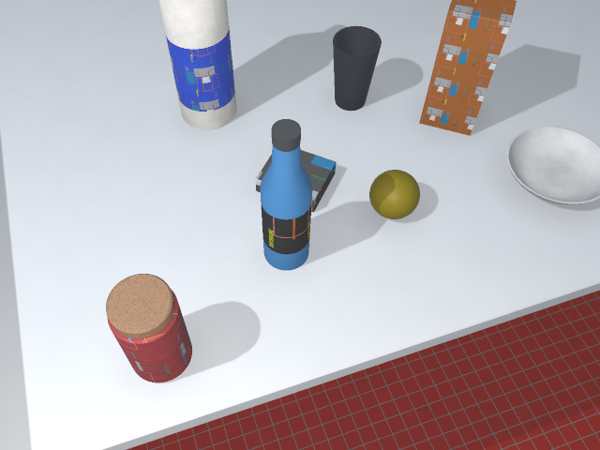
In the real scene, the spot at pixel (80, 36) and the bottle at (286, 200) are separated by 62.4 cm, point to point.
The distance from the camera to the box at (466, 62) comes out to 81.6 cm.
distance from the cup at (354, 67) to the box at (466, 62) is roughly 15.3 cm
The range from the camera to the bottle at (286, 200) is 65.7 cm.
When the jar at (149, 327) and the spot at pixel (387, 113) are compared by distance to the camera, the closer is the jar at (149, 327).
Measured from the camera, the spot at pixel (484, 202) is 84.4 cm away.
